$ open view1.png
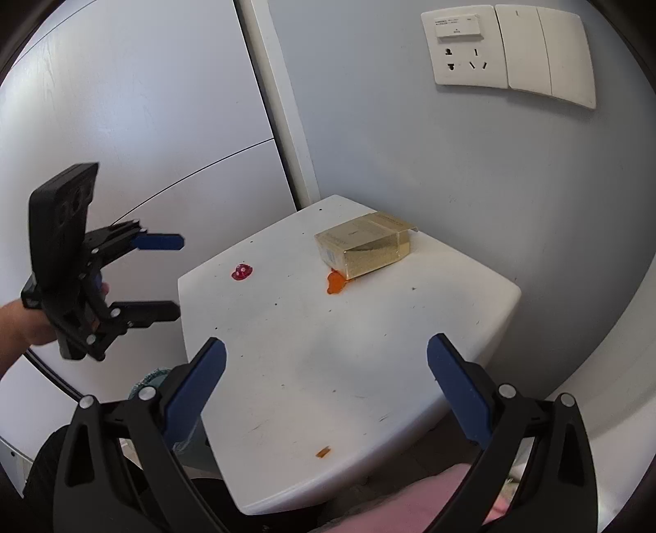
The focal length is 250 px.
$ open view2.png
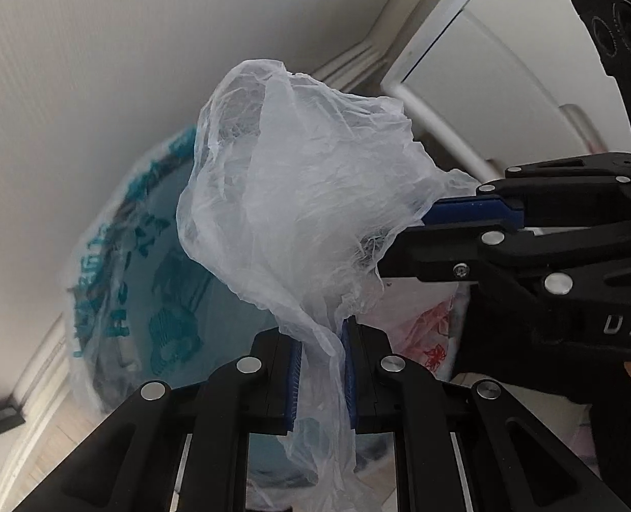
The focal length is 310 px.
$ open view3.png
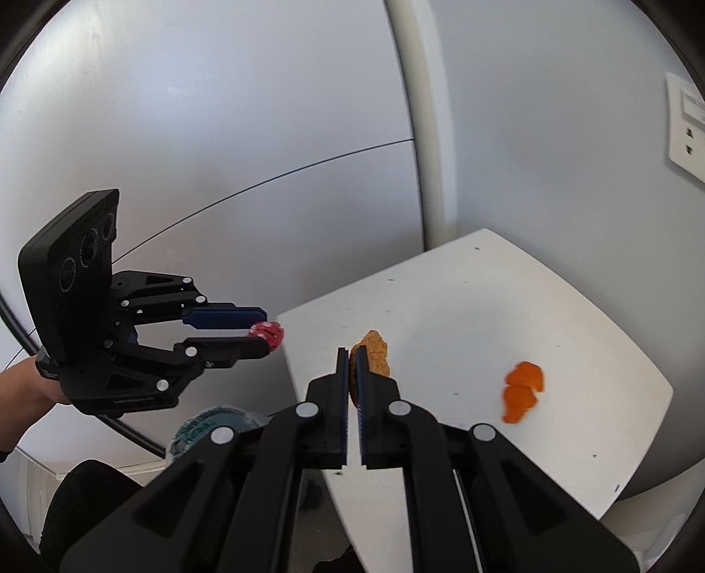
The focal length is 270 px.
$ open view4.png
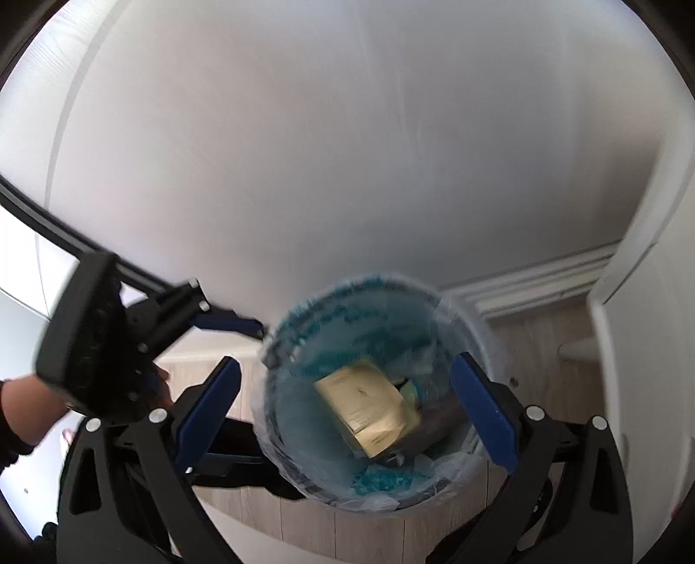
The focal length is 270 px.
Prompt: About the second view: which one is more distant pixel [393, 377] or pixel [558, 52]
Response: Pixel [558, 52] is the more distant one.

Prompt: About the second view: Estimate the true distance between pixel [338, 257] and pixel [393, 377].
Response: Roughly 5.5 cm.

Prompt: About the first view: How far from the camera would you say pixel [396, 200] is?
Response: The camera is 39.5 cm from pixel [396, 200].

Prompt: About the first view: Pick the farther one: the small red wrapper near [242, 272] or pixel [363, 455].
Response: Farther: the small red wrapper near [242, 272]

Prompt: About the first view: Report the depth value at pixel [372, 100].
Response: That's 30.6 cm.

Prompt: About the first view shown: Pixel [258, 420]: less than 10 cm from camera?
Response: no

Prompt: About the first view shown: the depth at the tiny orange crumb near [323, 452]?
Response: It's roughly 16.6 cm from the lens.

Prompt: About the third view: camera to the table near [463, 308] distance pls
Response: Somewhere near 27.3 cm.

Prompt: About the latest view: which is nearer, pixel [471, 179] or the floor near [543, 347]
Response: It looks like pixel [471, 179] is nearer.

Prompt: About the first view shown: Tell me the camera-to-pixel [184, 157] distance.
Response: Somewhere near 39.7 cm.

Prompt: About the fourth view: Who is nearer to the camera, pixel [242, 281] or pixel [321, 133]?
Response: Pixel [321, 133] is closer to the camera.

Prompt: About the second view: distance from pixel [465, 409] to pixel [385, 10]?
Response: I get 63.7 cm.

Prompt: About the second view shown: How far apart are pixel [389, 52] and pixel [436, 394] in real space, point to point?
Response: 66.3 cm or so.

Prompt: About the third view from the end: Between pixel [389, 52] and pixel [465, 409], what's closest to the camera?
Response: Closer: pixel [465, 409]

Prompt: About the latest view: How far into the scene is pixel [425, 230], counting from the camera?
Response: The depth is 33.6 cm.

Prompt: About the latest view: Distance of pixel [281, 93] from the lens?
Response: Looks like 17.7 cm.

